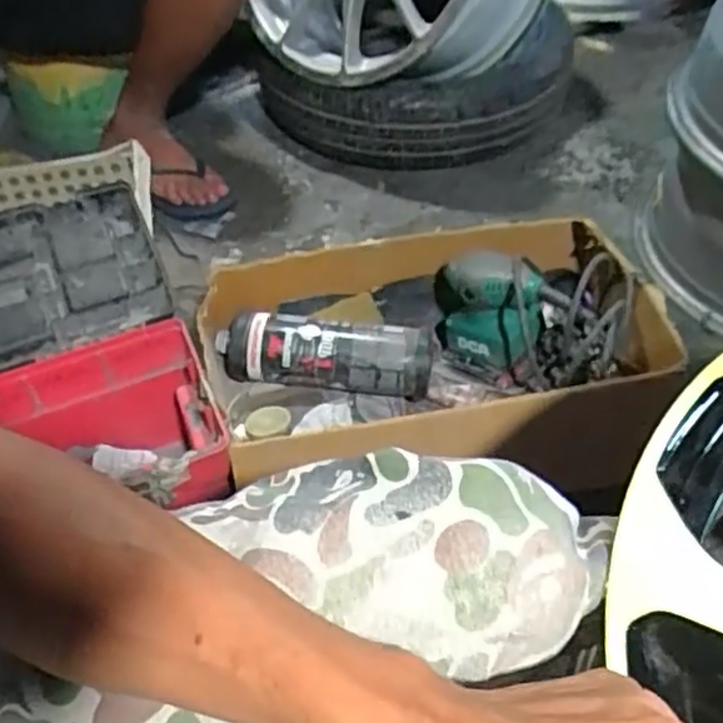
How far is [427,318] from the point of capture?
3.152ft

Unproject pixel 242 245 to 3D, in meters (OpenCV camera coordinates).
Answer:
(-0.182, -0.176, 1.154)

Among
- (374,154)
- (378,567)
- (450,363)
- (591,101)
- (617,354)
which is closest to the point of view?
(378,567)

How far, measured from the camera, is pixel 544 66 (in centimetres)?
127.3

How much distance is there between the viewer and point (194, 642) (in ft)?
0.93

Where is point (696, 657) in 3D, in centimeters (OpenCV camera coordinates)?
(14.5, 12.8, 33.2)

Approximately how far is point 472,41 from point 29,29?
2.191ft

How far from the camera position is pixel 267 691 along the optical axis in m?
0.27

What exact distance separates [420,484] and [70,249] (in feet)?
2.27

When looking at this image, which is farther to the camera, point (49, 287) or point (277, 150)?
point (277, 150)

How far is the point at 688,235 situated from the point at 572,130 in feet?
1.30

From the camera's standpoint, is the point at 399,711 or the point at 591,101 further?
the point at 591,101

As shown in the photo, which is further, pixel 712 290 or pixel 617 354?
pixel 712 290

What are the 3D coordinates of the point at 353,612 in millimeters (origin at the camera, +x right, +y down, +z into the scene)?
(-3, 106, 323)

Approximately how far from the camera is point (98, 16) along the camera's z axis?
3.748 ft

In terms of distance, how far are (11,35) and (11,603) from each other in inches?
44.40

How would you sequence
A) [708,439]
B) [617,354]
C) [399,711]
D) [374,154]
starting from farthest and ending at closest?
[374,154]
[617,354]
[708,439]
[399,711]

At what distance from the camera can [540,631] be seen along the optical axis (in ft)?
1.06

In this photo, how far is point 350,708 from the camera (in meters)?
0.27

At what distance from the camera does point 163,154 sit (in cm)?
123.1

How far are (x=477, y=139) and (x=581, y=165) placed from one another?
20.1 centimetres

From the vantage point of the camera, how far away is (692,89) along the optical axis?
92.6 centimetres

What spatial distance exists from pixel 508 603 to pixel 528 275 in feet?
1.83
